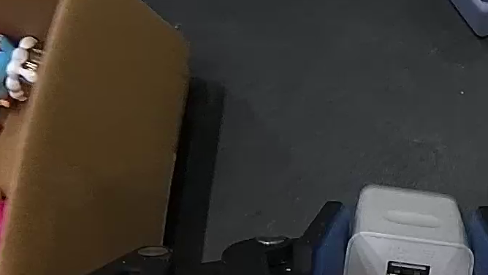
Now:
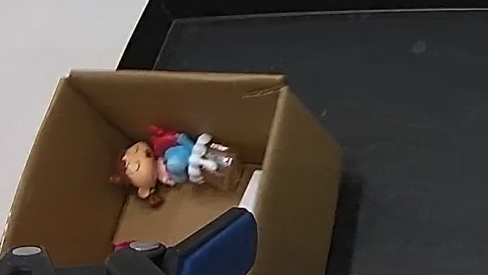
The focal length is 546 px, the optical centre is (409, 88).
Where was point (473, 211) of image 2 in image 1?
[354, 171]
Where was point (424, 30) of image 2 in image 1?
out of view
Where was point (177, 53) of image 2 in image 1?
out of view
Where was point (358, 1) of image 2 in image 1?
out of view
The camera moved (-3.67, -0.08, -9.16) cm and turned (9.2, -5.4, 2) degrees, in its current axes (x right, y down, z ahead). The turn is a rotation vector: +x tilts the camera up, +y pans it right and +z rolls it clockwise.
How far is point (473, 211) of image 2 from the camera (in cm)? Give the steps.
In image 1: (354, 171)
Lens distortion: small
Without the rotation = (354, 171) rotated by (-9.2, 5.4, -2) degrees = (409, 264)
Parallax in x = 409 - 473 = -64 px
Pixels from centre = 409 - 409 = 0 px
Depth = (focal length * move right - pixels from centre * move ahead) / parallax = (546 * (-3.67) - 0 * (-9.16)) / (-64) = (-2003.82 - 0) / (-64) = -2003.82 / (-64) = 31.3 cm
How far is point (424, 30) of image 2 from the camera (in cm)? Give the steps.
In image 1: out of view, so can't triangulate
Depth ≈ 37.7 cm
